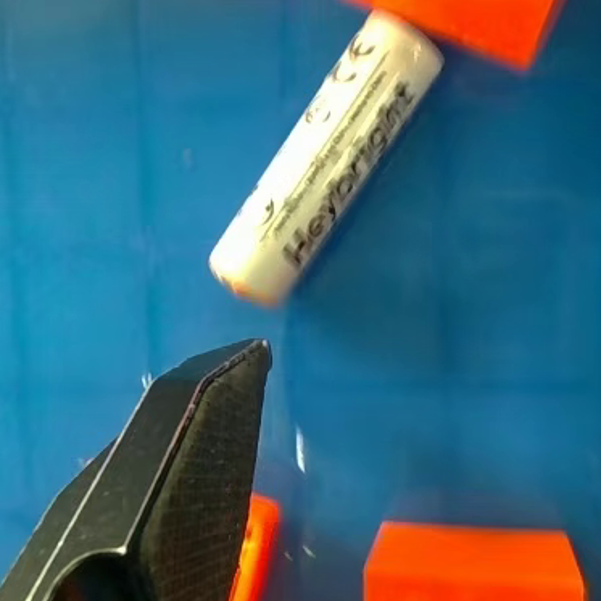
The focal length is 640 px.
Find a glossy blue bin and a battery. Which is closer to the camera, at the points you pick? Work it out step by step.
Glossy blue bin: at (87, 84), depth ≈ 12.4 cm
Battery: at (389, 65), depth ≈ 10.3 cm
Depths: 10.3 < 12.4
Answer: battery
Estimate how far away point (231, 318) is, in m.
0.121
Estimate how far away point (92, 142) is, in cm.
12.4
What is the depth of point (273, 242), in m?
0.106
